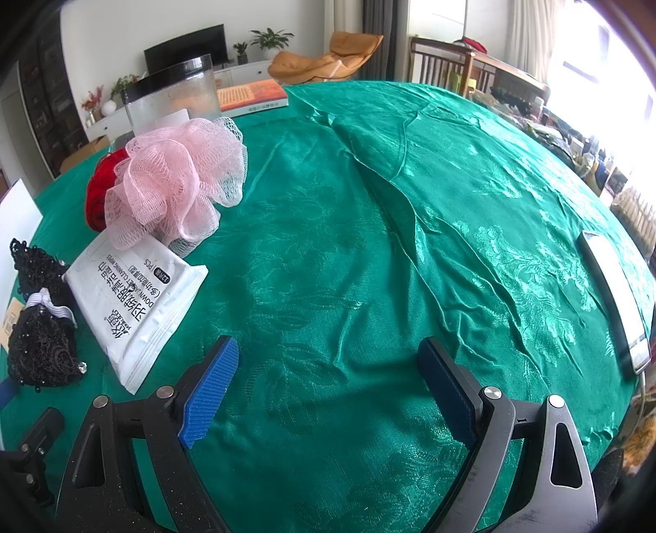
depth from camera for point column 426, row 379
~9.8 centimetres

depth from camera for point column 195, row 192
~12.7 centimetres

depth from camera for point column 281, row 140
~24.7 centimetres

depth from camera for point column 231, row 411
~9.6 centimetres

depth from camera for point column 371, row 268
~14.2 centimetres

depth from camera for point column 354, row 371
~10.8 centimetres

